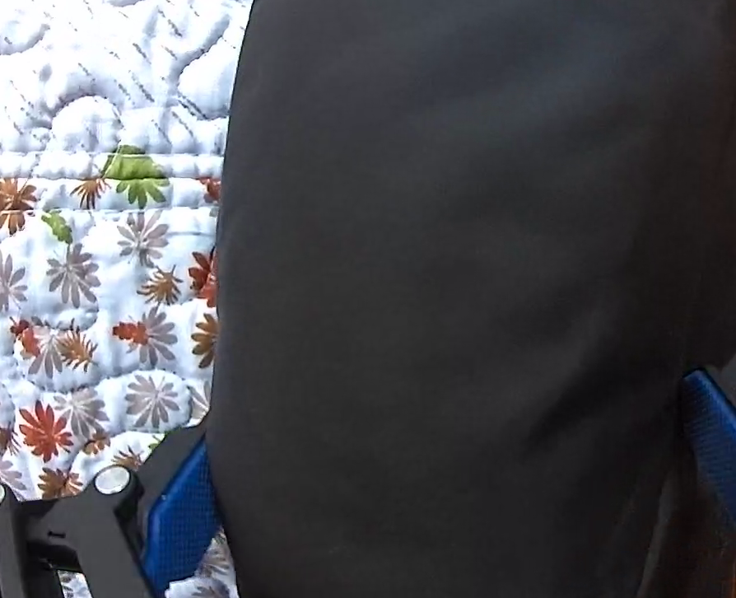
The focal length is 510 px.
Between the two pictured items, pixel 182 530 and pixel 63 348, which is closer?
pixel 182 530

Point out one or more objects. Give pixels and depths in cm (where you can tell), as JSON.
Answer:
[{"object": "floral quilted bed", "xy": [22, 91]}, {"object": "folded black fabric pants", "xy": [516, 206], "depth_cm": 8.9}]

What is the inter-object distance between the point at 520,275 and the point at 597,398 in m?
0.031

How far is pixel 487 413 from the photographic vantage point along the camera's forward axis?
0.088m

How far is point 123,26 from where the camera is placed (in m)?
0.125

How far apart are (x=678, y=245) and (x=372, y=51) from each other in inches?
3.18

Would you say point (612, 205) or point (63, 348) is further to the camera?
point (63, 348)

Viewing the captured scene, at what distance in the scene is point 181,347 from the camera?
5.84 inches

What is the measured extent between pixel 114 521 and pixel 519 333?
8.0 centimetres

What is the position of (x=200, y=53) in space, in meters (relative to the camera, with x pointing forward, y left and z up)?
(0.140, 0.056, 0.073)

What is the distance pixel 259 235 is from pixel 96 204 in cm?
6.5

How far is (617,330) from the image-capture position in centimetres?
9.4

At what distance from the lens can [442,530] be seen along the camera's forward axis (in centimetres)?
9.1

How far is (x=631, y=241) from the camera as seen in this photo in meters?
0.092

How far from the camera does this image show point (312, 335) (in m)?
0.094

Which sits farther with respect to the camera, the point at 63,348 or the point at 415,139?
the point at 63,348

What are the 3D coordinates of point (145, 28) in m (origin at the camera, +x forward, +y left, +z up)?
(0.129, 0.073, 0.078)

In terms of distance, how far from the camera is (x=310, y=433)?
94 millimetres
